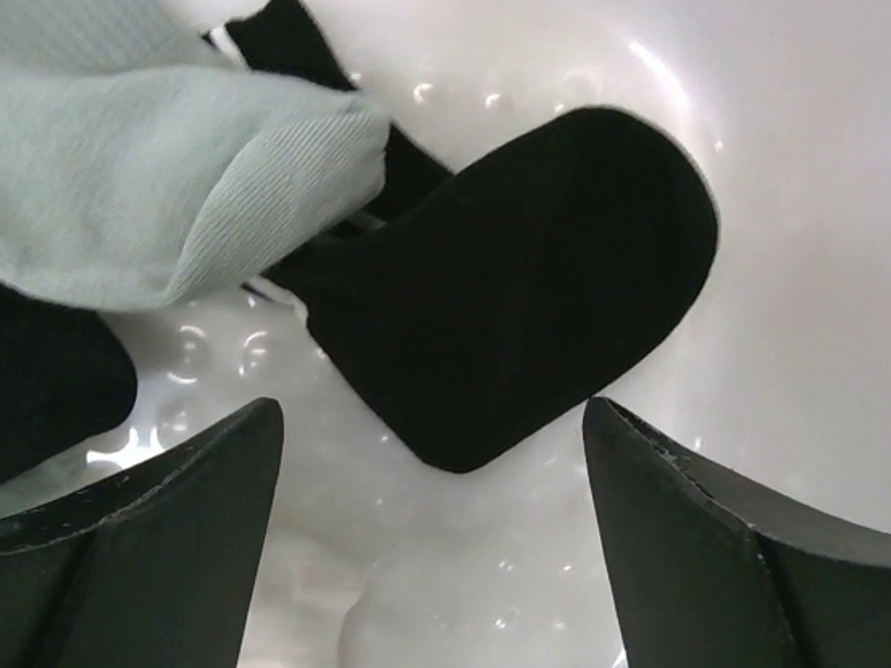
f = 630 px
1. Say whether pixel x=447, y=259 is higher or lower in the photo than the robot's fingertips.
higher
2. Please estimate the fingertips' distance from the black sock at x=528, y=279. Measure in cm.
3.9 cm
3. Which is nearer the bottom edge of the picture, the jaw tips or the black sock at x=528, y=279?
the jaw tips
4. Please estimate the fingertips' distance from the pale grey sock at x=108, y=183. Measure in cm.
8.2 cm
